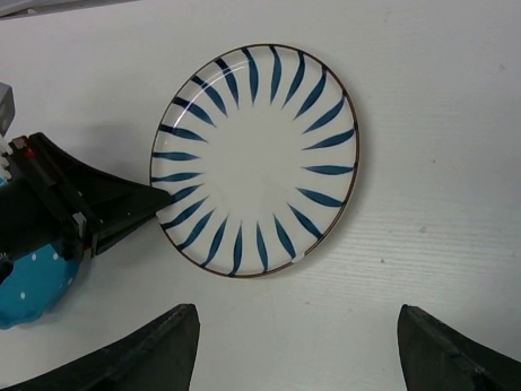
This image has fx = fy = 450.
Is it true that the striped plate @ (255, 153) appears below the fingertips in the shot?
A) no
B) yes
A)
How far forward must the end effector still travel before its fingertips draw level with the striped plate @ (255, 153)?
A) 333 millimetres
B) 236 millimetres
B)
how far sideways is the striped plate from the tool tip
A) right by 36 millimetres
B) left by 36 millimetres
B)
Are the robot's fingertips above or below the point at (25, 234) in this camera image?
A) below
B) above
A)
